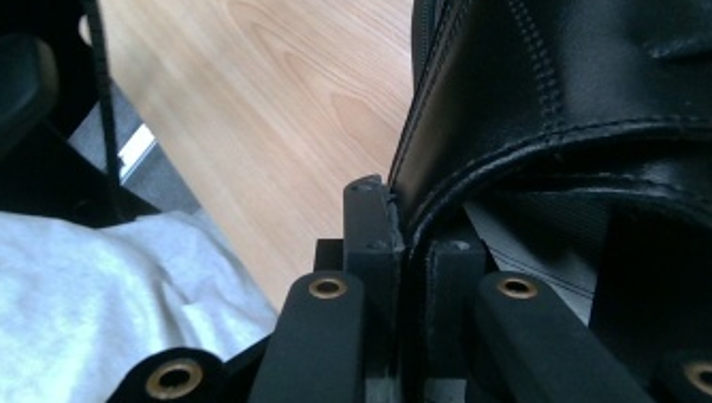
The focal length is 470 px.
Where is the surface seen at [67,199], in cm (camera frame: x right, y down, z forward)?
(-28.1, -0.2, 45.0)

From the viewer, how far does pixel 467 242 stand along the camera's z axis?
0.082 metres

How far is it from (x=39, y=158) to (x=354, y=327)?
1.456 ft

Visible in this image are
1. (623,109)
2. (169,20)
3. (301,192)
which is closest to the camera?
(623,109)

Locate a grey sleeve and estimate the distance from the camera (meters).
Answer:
[43,318], 0.279 meters

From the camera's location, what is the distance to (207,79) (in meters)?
0.379

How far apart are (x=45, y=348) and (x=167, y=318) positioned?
69 millimetres

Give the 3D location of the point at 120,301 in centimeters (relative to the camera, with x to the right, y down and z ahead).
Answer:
(-15.7, 6.7, 31.0)

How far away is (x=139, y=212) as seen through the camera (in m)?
0.500

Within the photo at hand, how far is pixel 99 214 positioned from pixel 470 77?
0.488 meters

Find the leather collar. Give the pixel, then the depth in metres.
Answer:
[418, 218], 0.087 metres

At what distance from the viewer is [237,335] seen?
0.298 metres

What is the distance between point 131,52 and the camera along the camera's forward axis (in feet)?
1.414

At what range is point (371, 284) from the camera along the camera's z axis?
0.081m

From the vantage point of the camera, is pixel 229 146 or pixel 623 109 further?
pixel 229 146

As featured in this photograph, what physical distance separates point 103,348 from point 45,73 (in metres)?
0.207

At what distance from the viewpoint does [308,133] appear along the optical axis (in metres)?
0.324

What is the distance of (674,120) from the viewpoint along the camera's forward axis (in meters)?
0.077

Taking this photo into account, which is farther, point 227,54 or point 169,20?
point 169,20
